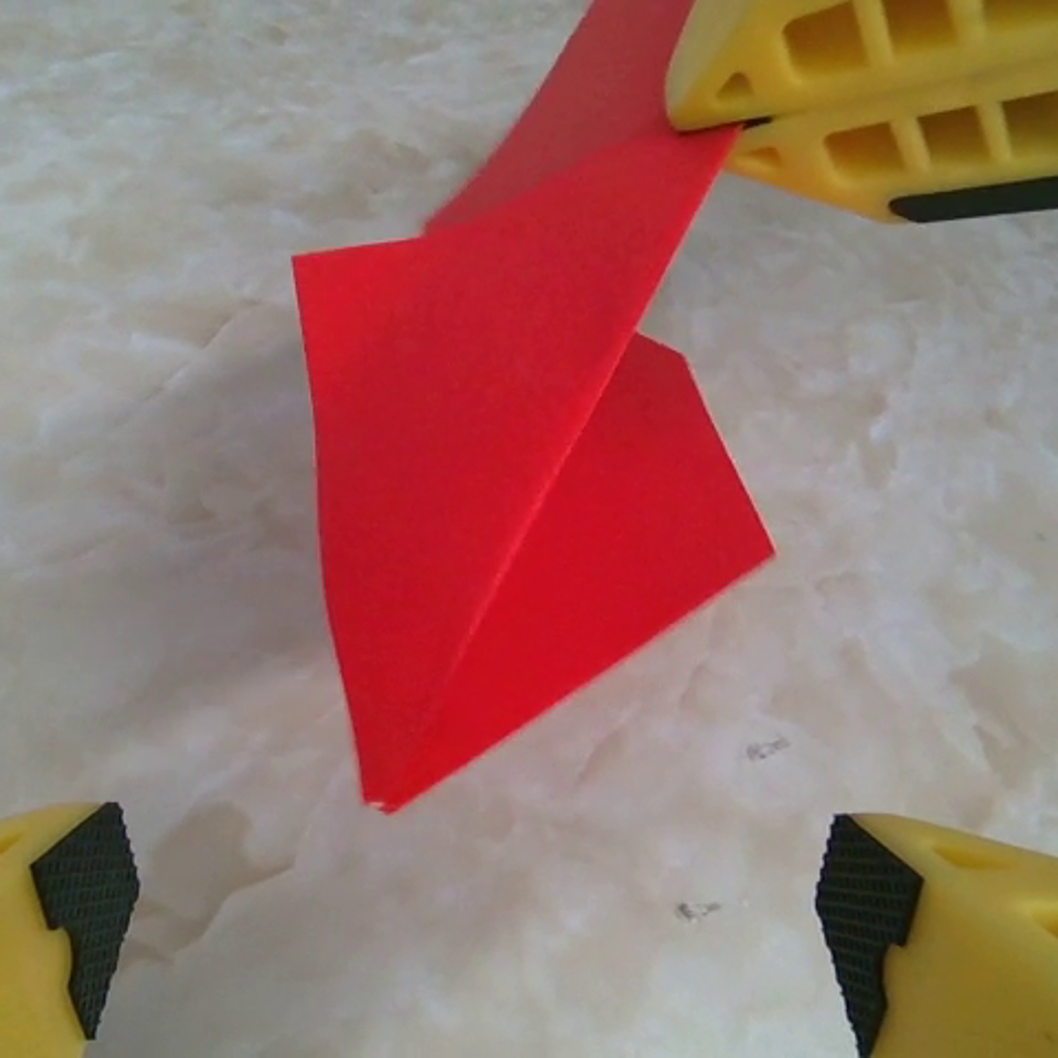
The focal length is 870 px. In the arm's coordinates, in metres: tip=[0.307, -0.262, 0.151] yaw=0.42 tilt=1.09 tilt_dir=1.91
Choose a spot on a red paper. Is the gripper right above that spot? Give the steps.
Red paper: at (448, 530)
Spot straight below the gripper: (384, 1019)
Offset right in the picture ≈ -0.004 m
Offset up in the picture ≈ 0.045 m
Picture right, in the arm's axes = (cos(yaw), sin(yaw)) = (cos(0.42), sin(0.42)) = (0.913, 0.408)
Picture up, in the arm's axes = (-sin(yaw), cos(yaw)) = (-0.408, 0.913)
Move = offset right * picture right + offset up * picture up = -0.004 * (0.913, 0.408) + 0.045 * (-0.408, 0.913) = (-0.022, 0.039) m
Target = tip + move = (0.307, -0.262) + (-0.022, 0.039) = (0.285, -0.223) m
Length of the move = sqrt((-0.022)^2 + 0.039^2) = 0.045 m
Lined up (within 0.02 m)? 0.045 >= 0.02, so no
